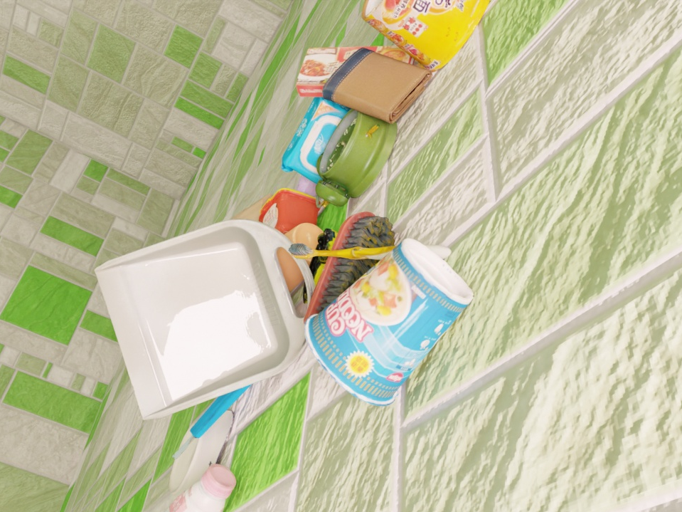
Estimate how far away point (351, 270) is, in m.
0.66
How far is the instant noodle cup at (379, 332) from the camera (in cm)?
52.4
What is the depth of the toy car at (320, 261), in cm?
82.1
